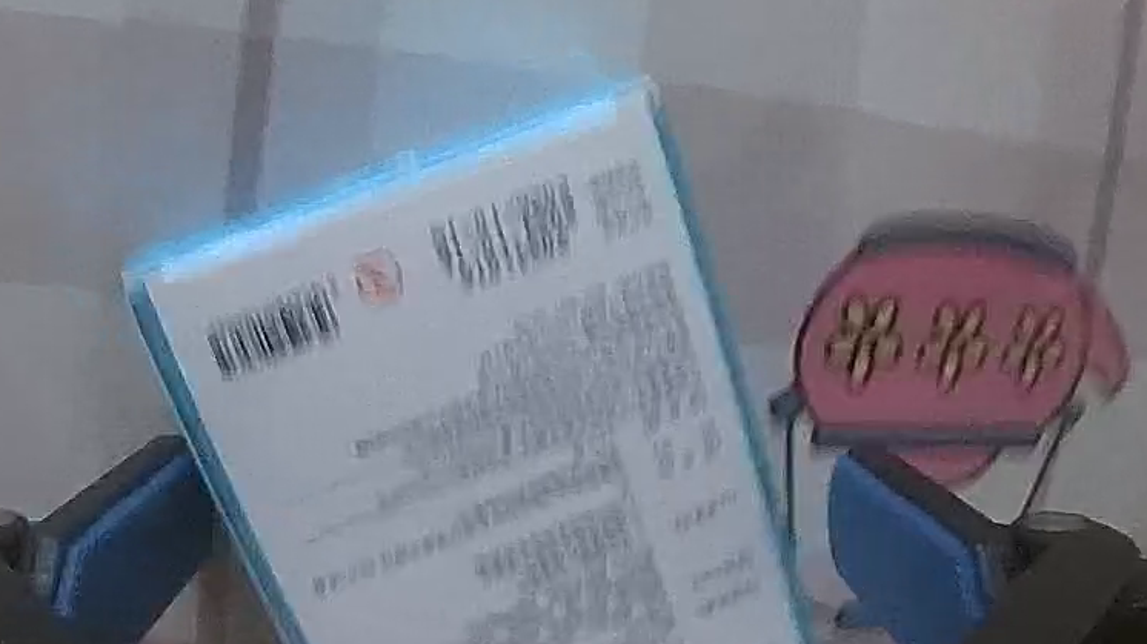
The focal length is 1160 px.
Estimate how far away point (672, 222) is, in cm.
12.6
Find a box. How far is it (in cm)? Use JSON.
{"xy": [454, 386], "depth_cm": 12.1}
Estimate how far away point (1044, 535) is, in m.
0.09
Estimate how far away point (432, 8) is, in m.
0.15
